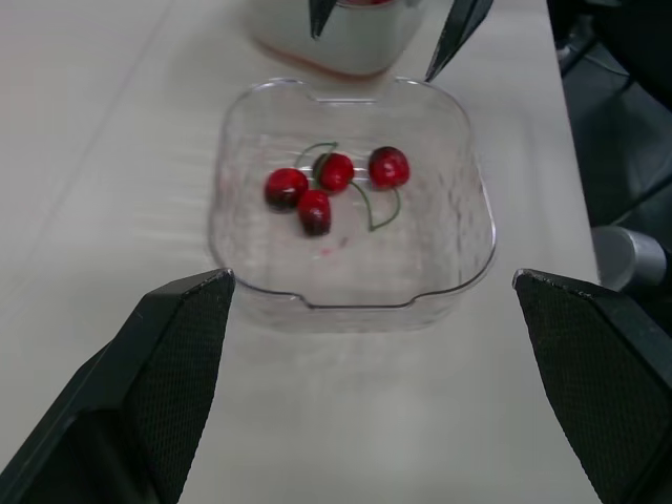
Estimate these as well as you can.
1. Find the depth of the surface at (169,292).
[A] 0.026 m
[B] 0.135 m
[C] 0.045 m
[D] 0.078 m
D
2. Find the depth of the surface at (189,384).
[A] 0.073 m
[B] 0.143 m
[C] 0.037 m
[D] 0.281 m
A
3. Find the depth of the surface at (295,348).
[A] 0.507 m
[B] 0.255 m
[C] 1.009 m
B
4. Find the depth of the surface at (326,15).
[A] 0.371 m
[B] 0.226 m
B
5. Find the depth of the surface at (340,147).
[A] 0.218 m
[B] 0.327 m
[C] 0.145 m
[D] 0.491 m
B
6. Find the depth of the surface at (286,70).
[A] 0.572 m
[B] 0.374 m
B
